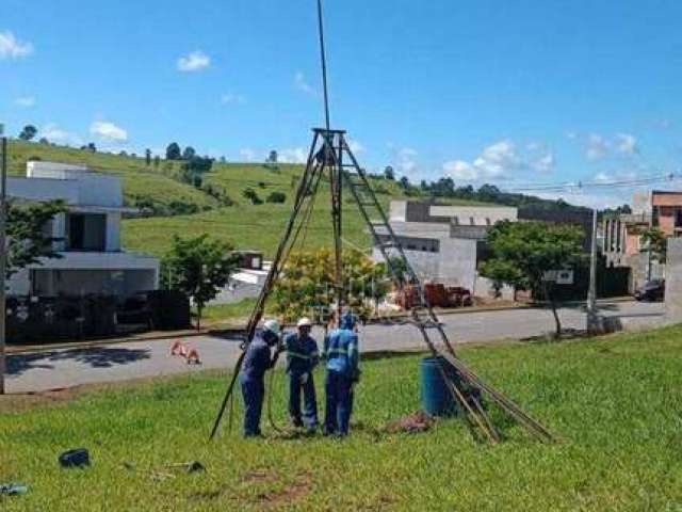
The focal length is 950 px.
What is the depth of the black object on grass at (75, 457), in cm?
1132.0
